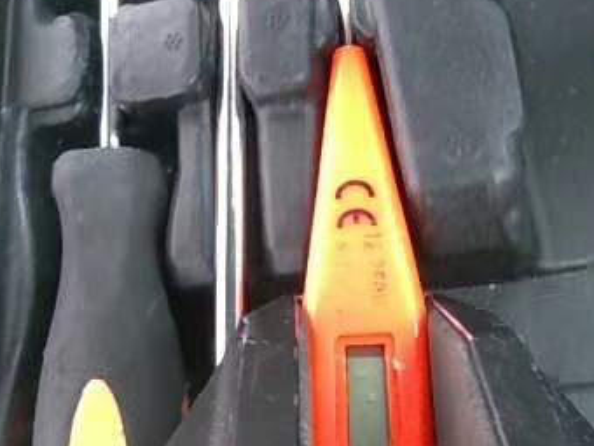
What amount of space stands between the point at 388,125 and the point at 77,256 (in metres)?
0.052

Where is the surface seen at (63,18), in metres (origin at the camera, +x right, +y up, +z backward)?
(-0.041, 0.036, -0.125)

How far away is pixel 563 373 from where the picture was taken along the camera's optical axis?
103 millimetres

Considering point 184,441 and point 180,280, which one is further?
point 180,280

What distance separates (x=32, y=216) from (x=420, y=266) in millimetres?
63

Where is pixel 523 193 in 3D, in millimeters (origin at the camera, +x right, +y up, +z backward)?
(32, 4, -98)

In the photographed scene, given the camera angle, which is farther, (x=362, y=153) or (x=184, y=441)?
(x=362, y=153)

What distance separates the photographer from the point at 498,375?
74 millimetres

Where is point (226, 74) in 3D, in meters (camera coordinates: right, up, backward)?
(-0.011, 0.024, -0.115)

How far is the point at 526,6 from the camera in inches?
4.88

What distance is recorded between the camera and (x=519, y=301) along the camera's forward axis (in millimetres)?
108

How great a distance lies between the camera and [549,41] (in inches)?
4.77

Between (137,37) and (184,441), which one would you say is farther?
(137,37)

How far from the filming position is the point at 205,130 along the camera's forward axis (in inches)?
4.48

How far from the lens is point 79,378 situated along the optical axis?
0.325ft

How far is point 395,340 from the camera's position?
0.088 meters

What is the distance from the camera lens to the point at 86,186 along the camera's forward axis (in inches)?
4.38

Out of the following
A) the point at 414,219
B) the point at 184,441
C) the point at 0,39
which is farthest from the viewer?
the point at 0,39

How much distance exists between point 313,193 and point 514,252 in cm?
3.1

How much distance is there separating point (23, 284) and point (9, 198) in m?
0.015

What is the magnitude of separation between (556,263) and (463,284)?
0.051 feet

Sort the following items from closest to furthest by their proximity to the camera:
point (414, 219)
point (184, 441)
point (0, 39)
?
point (184, 441)
point (414, 219)
point (0, 39)
